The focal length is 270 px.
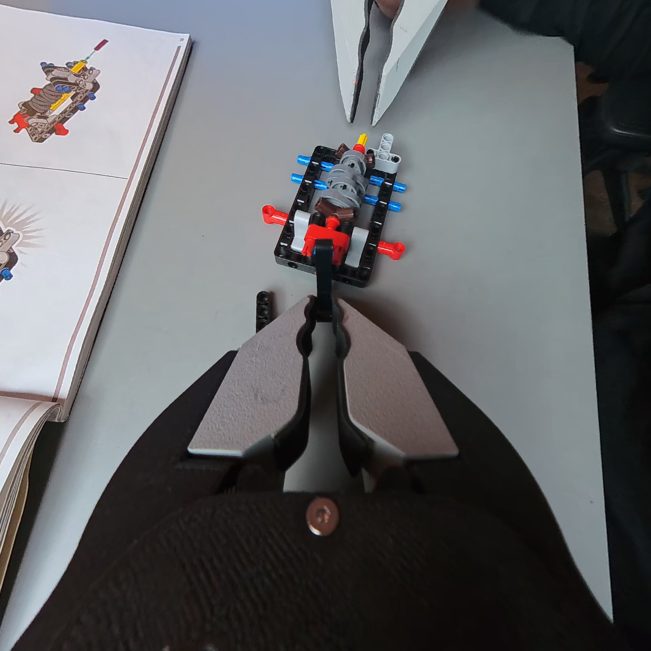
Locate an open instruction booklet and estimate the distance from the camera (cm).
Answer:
(70, 211), 15.9 cm

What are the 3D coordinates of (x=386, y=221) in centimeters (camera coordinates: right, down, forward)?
(3.9, -6.7, 17.6)

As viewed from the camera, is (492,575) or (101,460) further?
(101,460)

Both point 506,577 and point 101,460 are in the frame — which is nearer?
point 506,577

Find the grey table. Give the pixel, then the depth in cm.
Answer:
[475, 334], 16.0 cm

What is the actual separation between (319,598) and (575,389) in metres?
0.182

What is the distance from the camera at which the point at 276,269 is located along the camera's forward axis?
0.163 meters

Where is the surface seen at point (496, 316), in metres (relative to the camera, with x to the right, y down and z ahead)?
(0.103, -0.006, 0.164)

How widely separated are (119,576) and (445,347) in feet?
0.508

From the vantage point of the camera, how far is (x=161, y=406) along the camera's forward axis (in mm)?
138

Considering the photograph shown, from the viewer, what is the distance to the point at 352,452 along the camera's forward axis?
0.074 meters

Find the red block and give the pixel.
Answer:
(328, 233)

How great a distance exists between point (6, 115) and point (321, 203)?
0.702 ft

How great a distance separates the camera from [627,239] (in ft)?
0.640

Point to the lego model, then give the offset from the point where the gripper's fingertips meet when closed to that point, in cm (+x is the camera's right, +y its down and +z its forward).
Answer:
(338, 211), offset (0.7, -4.6, -0.7)

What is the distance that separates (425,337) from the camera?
6.20 inches

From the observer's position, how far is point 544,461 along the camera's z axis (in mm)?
143

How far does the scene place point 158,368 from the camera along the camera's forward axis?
0.143m

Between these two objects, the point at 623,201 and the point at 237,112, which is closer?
the point at 237,112

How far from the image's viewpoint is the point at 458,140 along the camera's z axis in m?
0.198

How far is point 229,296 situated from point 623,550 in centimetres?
29.2
